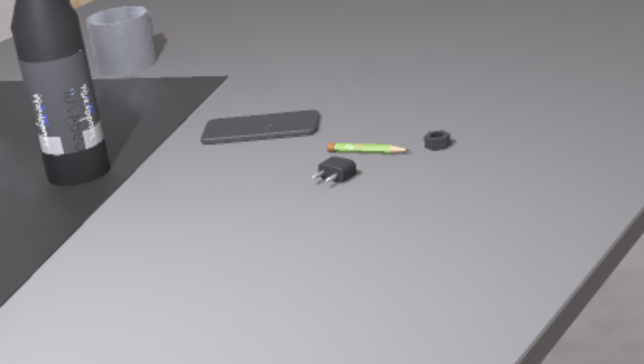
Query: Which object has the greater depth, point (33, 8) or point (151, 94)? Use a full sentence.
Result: Checking point (33, 8) against point (151, 94), the farther from the camera turns out to be point (151, 94).
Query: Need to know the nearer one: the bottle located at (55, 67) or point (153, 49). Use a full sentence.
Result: Of point (153, 49) and the bottle located at (55, 67), the one nearer the lens is the bottle located at (55, 67).
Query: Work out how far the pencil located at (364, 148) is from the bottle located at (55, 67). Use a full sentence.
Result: A string stretched from the pencil located at (364, 148) to the bottle located at (55, 67) would measure 1.2 feet.
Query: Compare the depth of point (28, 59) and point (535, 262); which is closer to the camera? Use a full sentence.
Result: Looking at point (28, 59) and point (535, 262), what sits nearer the lens is point (535, 262).
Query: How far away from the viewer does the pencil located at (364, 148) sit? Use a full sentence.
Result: Along the camera's viewing axis, the pencil located at (364, 148) is 4.5 feet out.
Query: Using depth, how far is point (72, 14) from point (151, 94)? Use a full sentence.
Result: The Euclidean distance from point (72, 14) to point (151, 94) measures 1.1 feet.
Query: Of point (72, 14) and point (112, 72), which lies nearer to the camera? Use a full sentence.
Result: Of the two, point (72, 14) and point (112, 72), the one nearest the camera is point (72, 14).
